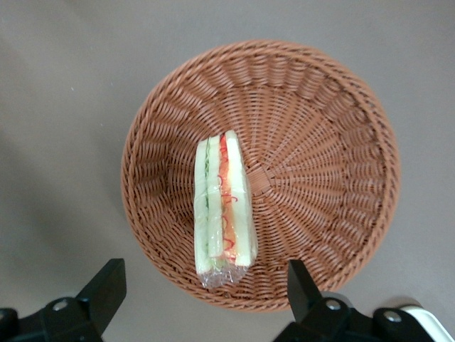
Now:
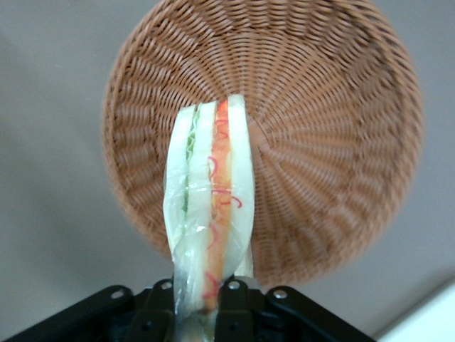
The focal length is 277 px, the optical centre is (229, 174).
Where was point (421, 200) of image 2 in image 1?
[385, 241]
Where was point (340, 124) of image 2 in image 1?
[332, 177]
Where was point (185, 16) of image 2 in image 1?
[213, 72]
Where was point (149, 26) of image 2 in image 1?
[181, 78]
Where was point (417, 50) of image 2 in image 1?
[395, 123]
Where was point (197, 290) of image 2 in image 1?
moved
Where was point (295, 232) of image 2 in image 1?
[284, 265]
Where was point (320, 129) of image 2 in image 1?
[316, 179]
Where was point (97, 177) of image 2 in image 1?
[102, 200]
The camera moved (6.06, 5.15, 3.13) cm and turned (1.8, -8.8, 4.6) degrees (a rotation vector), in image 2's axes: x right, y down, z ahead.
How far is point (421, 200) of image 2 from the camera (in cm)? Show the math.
Same point in image 1: (385, 241)
Lens distortion: small
Corrected for the turn = (385, 241) rotated by (-1.8, 8.8, -4.6) degrees = (455, 242)
Disparity in y = 242 - 200 = 42 px
Pixels from centre = 242 - 174 = 68 px
Depth = (focal length · move down - pixels from centre · move ahead) / disparity = (277 · 5.15 - 68 · 3.13) / 42 = (1426.55 - 212.84) / 42 = 1213.71 / 42 = 28.9 cm
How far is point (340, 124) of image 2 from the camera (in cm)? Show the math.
Same point in image 1: (332, 177)
Lens distortion: small
Corrected for the turn = (332, 177) rotated by (-1.8, 8.8, -4.6) degrees = (384, 176)
Disparity in y = 176 - 124 = 52 px
Pixels from centre = 176 - 174 = 2 px
Depth = (focal length · move down - pixels from centre · move ahead) / disparity = (277 · 5.15 - 2 · 3.13) / 52 = (1426.55 - 6.26) / 52 = 1420.29 / 52 = 27.3 cm
